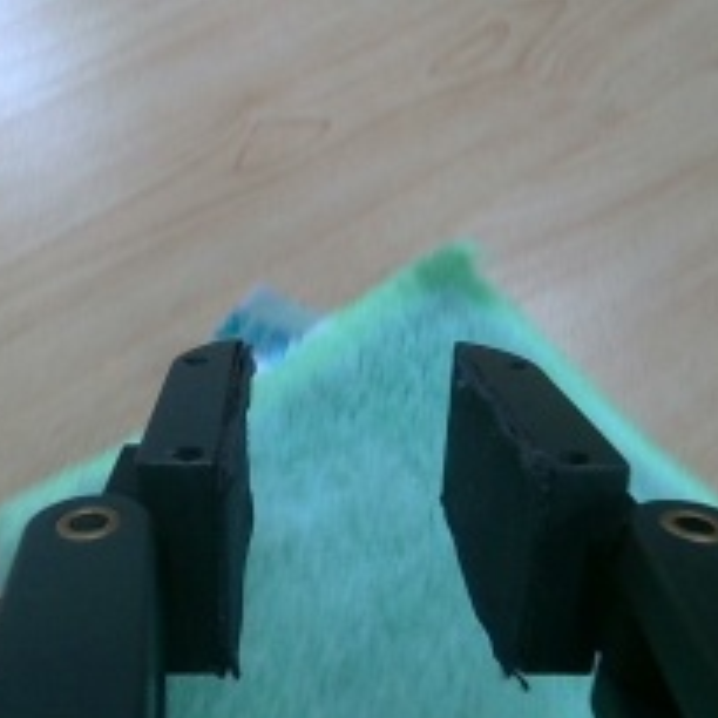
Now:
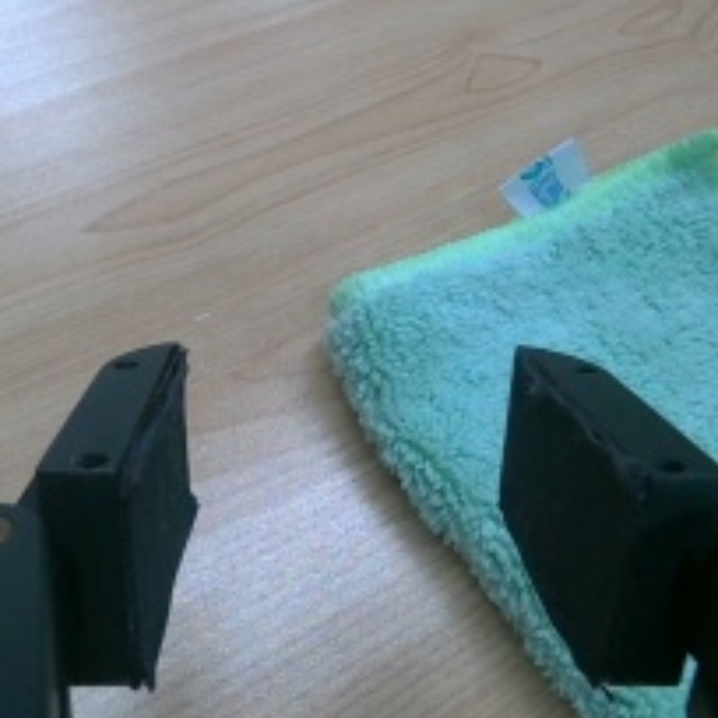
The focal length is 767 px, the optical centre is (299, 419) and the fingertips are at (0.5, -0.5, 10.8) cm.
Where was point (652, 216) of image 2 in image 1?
[408, 349]
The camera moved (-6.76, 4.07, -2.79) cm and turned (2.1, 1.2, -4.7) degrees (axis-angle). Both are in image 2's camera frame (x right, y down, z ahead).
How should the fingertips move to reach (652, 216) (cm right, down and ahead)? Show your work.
In image 1: (408, 349)
Lens distortion: small
With the camera's turn undone = (408, 349) rotated by (-2.1, -1.2, 4.7) degrees = (396, 386)
Disparity in x = 396 - 652 = -256 px
Pixels from centre = 396 - 299 = 97 px
Depth = (focal length * move right - pixels from centre * move ahead) / disparity = (767 * (-6.76) - 97 * (-2.79)) / (-256) = (-5184.92 - (-270.63)) / (-256) = -4914.29 / (-256) = 19.2 cm
Right of the camera = (x - centre x) * depth / focal length = (652 - 299) * 19.2 / 767 = 8.8 cm
Down from the camera = (y - centre y) * depth / focal length = (216 - 419) * 19.2 / 767 = -5.1 cm
From the fingertips = (right, down, depth) - fingertips = (8.8, -5.1, 19.2) - (0.5, -0.5, 10.8) = (8.3, -4.6, 8.4) cm
Between the fingers? no
